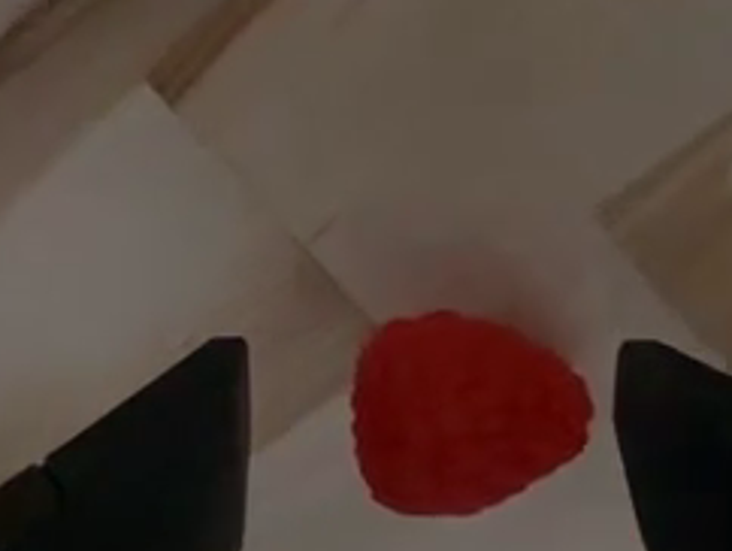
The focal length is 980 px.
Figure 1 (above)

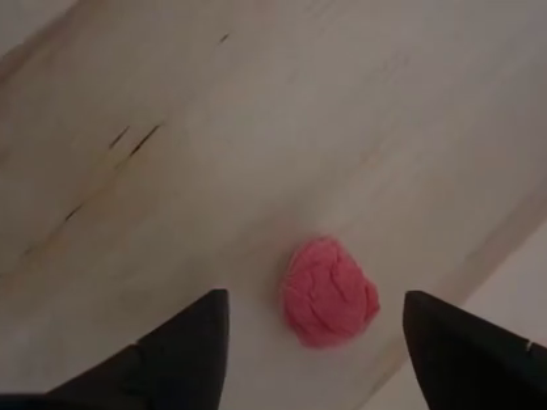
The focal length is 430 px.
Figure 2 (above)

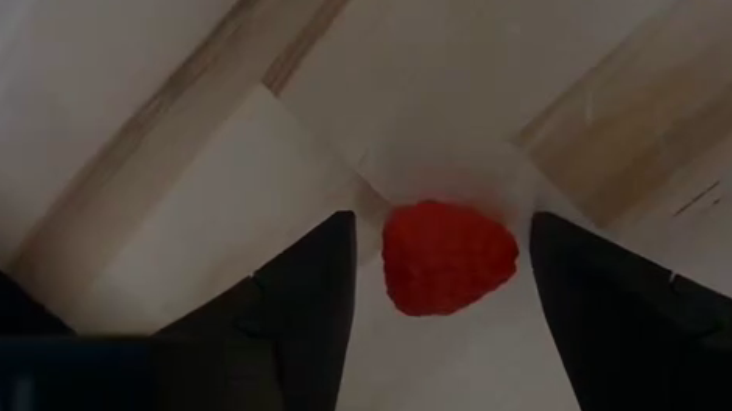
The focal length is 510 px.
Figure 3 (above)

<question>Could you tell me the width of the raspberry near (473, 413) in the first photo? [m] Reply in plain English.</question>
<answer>From the image, the width of the raspberry near (473, 413) in the first photo is estimated at 0.028 m.</answer>
